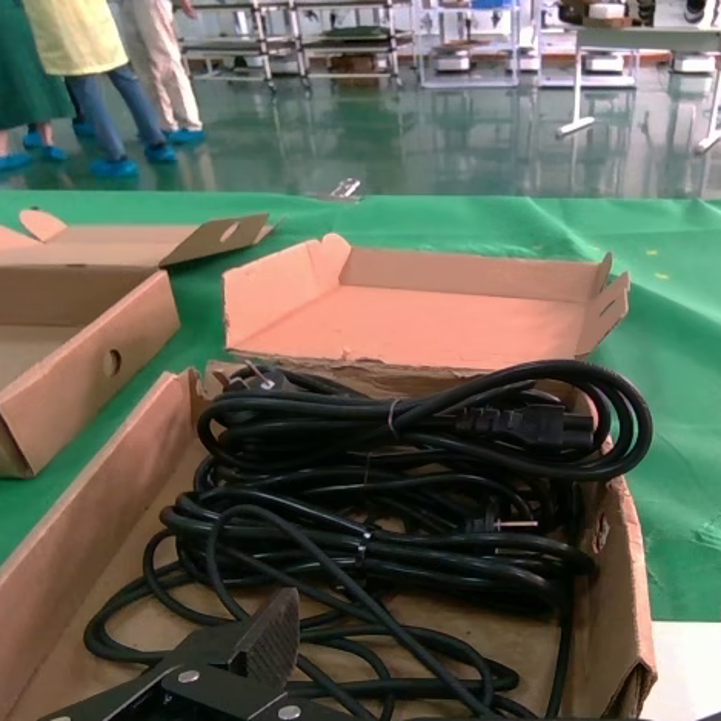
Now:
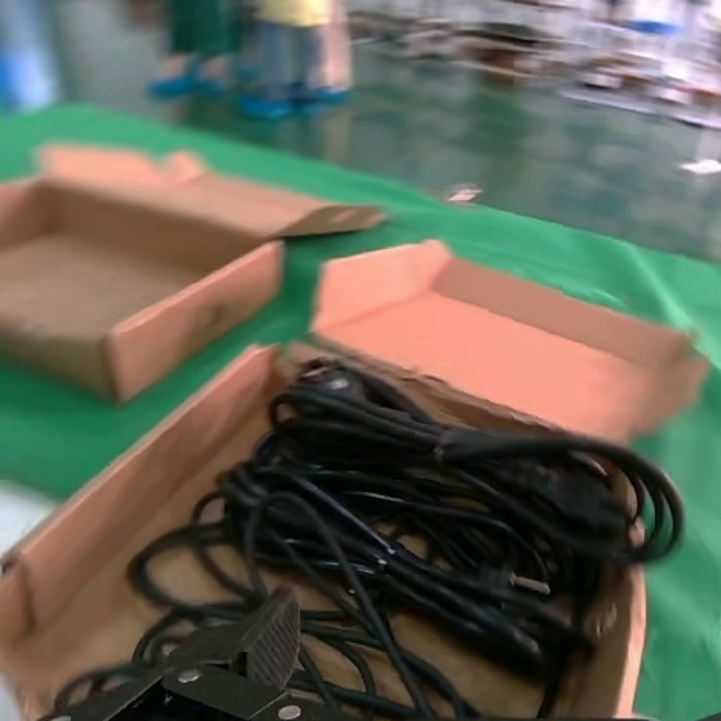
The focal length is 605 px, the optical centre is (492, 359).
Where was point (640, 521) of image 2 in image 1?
[607, 432]
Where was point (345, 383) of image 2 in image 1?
[274, 382]
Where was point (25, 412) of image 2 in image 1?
out of view
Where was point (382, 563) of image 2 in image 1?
[362, 549]
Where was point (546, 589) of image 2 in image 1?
[534, 524]
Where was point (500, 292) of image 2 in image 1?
[411, 269]
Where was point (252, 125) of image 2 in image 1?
[110, 184]
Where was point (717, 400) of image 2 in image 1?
[646, 315]
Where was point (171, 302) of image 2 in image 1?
[60, 353]
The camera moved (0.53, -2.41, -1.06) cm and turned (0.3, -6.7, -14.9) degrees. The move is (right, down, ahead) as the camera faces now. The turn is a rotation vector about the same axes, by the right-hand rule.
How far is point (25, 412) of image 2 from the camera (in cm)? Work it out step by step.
Match in image 1: out of view, so can't triangulate
Depth ≈ 36.1 cm
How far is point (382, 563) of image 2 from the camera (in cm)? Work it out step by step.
Match in image 1: (362, 549)
Lens distortion: small
Corrected for the turn = (362, 549) rotated by (-0.3, 6.7, 14.9) degrees = (390, 518)
Shift in y = 518 - 563 = -45 px
Pixels from centre = 518 - 359 = 159 px
Depth = (focal length · move down - pixels from centre · move ahead) / shift = (605 · (-2.41) - 159 · (-1.06)) / (-45) = (-1458.05 - (-168.54)) / (-45) = -1289.51 / (-45) = 28.7 cm
